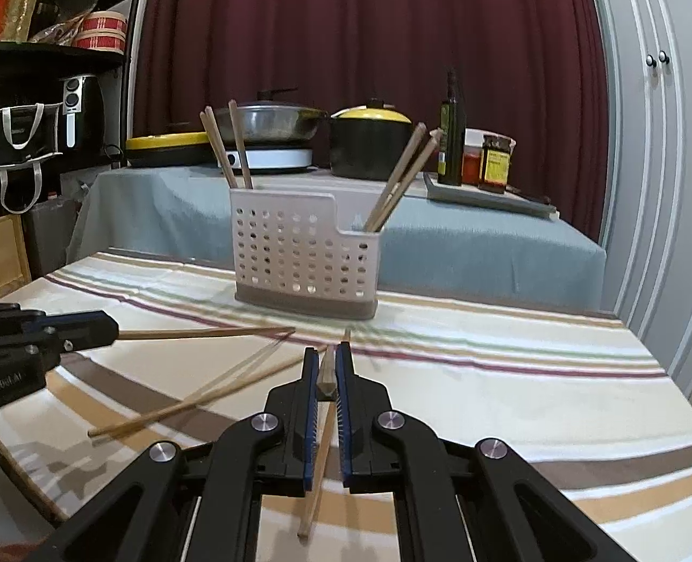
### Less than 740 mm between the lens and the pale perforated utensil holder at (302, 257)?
yep

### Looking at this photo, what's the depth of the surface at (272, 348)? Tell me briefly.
Approximately 331 mm.

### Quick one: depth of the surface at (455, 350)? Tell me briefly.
The camera is 342 mm from the surface at (455, 350).

